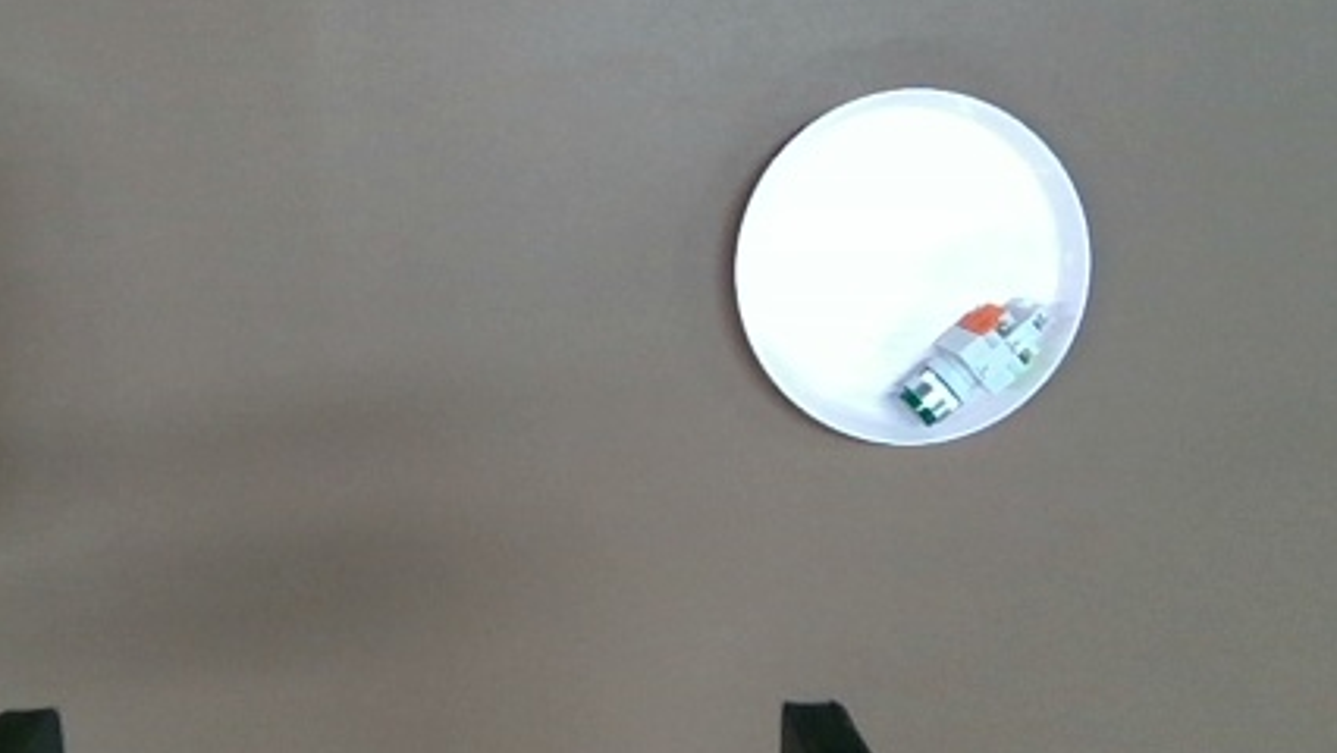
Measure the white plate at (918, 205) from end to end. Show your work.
True size ~ 18.3 cm
Edges: (888, 440), (938, 92)
Size in the image = sqrt((938 - 888)**2 + (440 - 92)**2) = 352 px
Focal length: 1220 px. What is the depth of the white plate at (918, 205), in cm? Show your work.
Distance from the camera = focal length * true size / size in the image = 1220 * 18.3 / 352 = 63.4 cm
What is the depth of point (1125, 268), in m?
0.643
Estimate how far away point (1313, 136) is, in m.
0.637
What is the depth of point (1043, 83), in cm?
63.4
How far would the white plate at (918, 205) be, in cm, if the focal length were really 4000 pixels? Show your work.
Distance from the camera = focal length * true size / size in the image = 4000 * 18.3 / 352 = 208.0 cm
